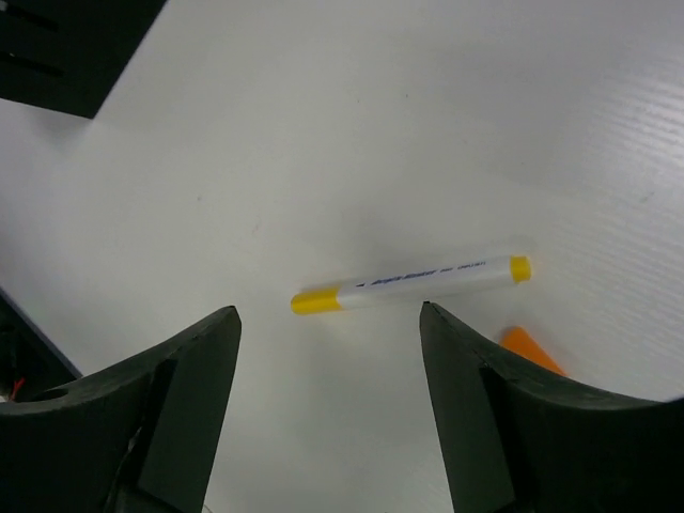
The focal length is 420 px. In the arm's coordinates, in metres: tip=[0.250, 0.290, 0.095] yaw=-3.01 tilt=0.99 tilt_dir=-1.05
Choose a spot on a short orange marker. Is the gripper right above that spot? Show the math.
Short orange marker: pixel (516, 341)
Spot straight below the gripper: (403, 299)
Offset right in the picture ≈ 0.052 m
Offset up in the picture ≈ -0.017 m
Picture right, in the arm's axes = (cos(yaw), sin(yaw)) = (cos(-3.01), sin(-3.01)) = (-0.991, -0.131)
Picture up, in the arm's axes = (-sin(yaw), cos(yaw)) = (0.131, -0.991)
Move = offset right × picture right + offset up × picture up = 0.052 × (-0.991, -0.131) + (-0.017) × (0.131, -0.991) = (-0.054, 0.010) m
Target = tip + move = (0.250, 0.290) + (-0.054, 0.010) = (0.196, 0.300) m
Distance to move = √((-0.054)² + 0.010²) = 0.055 m
Lined up (within 0.02 m)? 0.055 ≥ 0.02, so no
